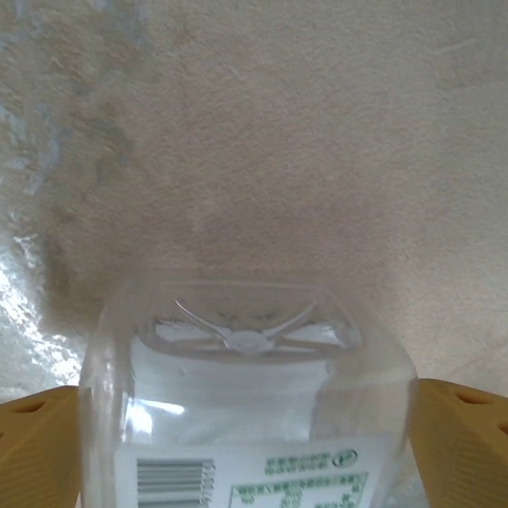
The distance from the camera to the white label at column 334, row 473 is 3 inches.
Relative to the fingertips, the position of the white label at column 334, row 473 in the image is lower.
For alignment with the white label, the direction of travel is right.
